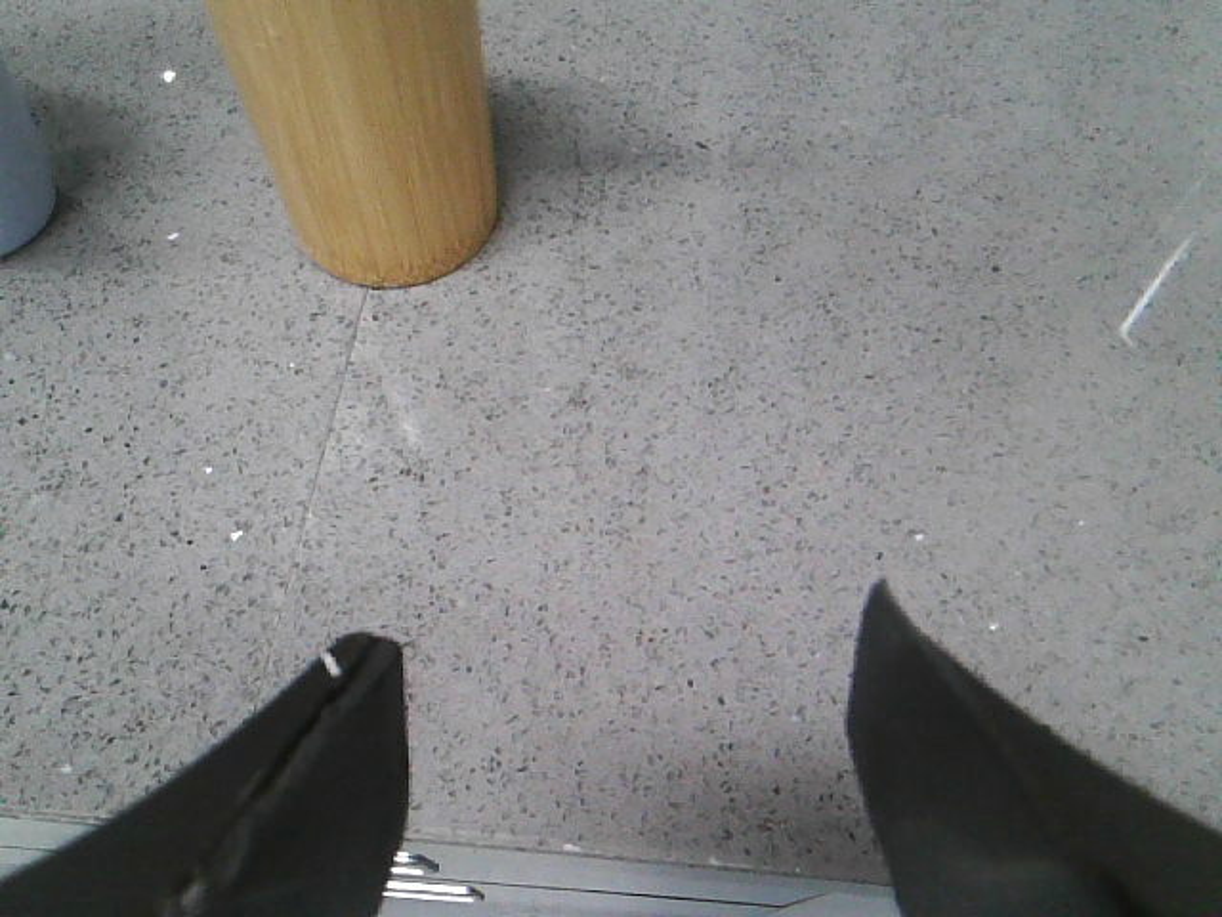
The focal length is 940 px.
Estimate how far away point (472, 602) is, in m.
0.294
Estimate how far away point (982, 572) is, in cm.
30.0
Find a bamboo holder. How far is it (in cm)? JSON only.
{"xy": [363, 90], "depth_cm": 27.4}
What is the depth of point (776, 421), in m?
0.327
